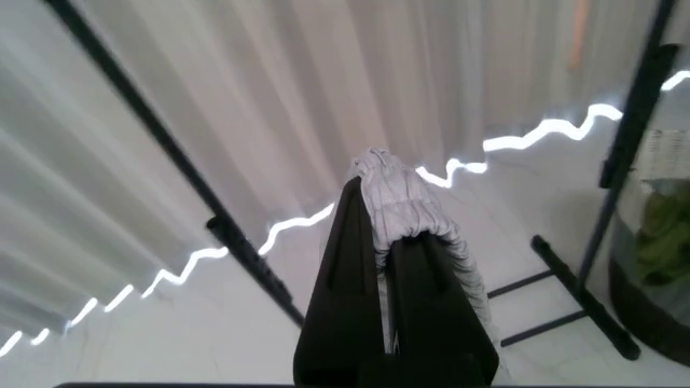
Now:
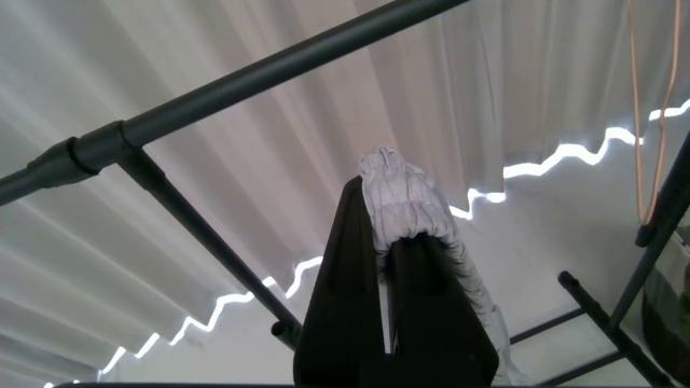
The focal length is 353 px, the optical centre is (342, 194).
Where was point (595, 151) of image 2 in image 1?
[578, 126]
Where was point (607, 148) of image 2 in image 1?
[592, 124]
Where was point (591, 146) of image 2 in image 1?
[575, 121]
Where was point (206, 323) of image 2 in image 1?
[178, 276]
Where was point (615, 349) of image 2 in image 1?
[579, 309]
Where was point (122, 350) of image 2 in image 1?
[94, 302]
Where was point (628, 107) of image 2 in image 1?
[615, 82]
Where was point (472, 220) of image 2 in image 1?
[451, 188]
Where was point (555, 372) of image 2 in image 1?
[519, 329]
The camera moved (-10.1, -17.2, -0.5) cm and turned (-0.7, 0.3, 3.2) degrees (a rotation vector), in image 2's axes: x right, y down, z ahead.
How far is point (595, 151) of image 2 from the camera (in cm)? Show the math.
In image 1: (578, 126)
Lens distortion: small
With the camera's turn undone = (578, 126) rotated by (0.7, -0.3, -3.2) degrees = (572, 109)
Disparity in y = 109 - 151 = -42 px
Pixels from centre = 109 - 194 = -85 px
Depth = (focal length · move down - pixels from centre · move ahead) / disparity = (353 · (-17.2) - (-85) · (-0.5)) / (-42) = (-6071.6 - 42.5) / (-42) = -6114.1 / (-42) = 145.6 cm
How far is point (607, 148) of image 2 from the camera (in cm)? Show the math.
In image 1: (592, 124)
Lens distortion: small
With the camera's turn undone = (592, 124) rotated by (0.7, -0.3, -3.2) degrees = (586, 106)
Disparity in y = 106 - 148 = -42 px
Pixels from centre = 106 - 194 = -88 px
Depth = (focal length · move down - pixels from centre · move ahead) / disparity = (353 · (-17.2) - (-88) · (-0.5)) / (-42) = (-6071.6 - 44) / (-42) = -6115.6 / (-42) = 145.6 cm
